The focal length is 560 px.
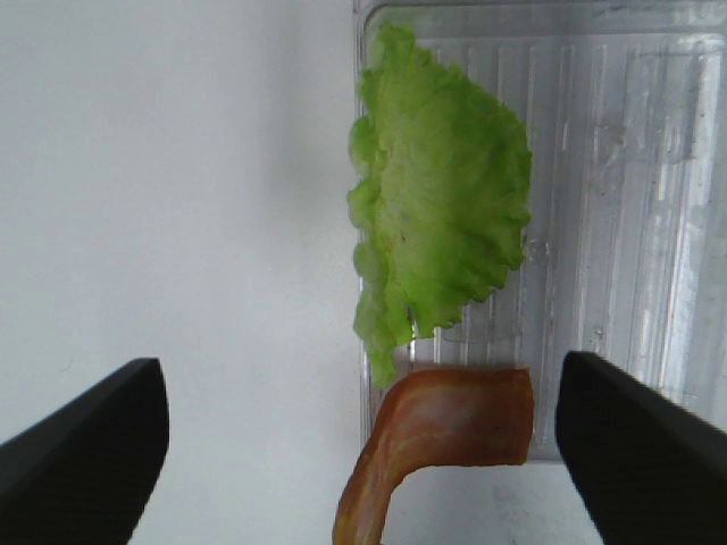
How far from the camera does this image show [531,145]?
0.21m

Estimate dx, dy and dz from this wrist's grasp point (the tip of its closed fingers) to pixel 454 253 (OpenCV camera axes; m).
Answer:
(0.036, -0.029, 0.092)

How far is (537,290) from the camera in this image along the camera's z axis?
223mm

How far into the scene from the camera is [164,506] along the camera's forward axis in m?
0.26

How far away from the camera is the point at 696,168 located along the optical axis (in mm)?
208

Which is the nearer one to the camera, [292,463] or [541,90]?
[541,90]

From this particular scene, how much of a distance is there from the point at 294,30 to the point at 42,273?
14.3cm

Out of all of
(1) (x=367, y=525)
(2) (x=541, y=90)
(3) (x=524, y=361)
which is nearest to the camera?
(1) (x=367, y=525)

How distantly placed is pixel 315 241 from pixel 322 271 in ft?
0.04

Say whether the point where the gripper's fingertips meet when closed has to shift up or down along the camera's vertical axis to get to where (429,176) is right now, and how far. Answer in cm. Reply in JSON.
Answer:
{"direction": "up", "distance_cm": 5.8}

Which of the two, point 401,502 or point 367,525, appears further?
point 401,502

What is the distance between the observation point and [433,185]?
20.6 cm

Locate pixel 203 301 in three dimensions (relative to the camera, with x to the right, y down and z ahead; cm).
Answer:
(-6.5, 2.2, 23.3)

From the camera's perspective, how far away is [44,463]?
78mm

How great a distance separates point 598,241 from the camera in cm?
21.7

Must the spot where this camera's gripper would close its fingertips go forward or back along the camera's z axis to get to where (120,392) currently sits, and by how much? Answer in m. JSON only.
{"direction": "back", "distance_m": 0.022}

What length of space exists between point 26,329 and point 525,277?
209 mm

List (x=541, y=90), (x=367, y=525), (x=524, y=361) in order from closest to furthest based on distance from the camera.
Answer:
(x=367, y=525) → (x=541, y=90) → (x=524, y=361)

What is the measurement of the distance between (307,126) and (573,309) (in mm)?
127

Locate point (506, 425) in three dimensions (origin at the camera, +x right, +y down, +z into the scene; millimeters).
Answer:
(59, 73, 232)

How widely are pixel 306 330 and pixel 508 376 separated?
85 mm

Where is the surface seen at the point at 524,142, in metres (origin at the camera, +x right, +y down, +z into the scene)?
(0.060, -0.039, 0.208)

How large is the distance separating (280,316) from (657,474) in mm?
166

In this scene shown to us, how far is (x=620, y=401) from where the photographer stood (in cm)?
9.6

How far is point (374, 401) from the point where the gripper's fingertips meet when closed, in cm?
12.4

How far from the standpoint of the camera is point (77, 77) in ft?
0.71
